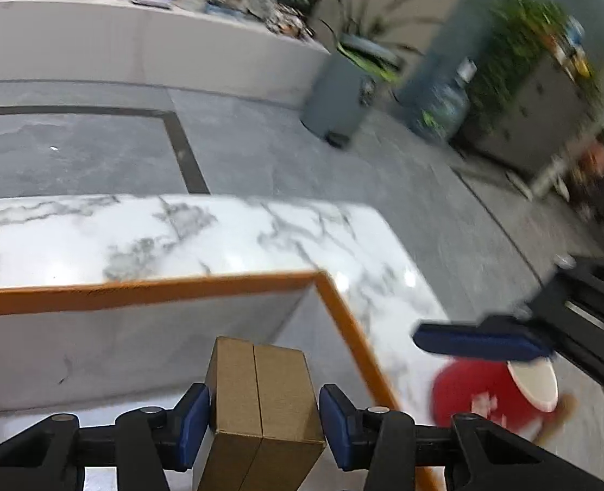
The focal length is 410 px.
The estimated depth of the red paper cup at [474, 399] from the camera is 29.3 centimetres.
Along the camera's viewing axis, the grey bin at [334, 95] is 150.5 centimetres out.
In camera coordinates, the small brown cardboard box at [267, 411] has a depth of 13.0 centimetres.
Comparing the white marble table at [49, 236] with point [137, 423], the nearer to the camera is point [137, 423].
Point [220, 109] has a depth from the camera of 142.1 centimetres.
From where the picture was taken, point [481, 36] is about 198.0 centimetres away.
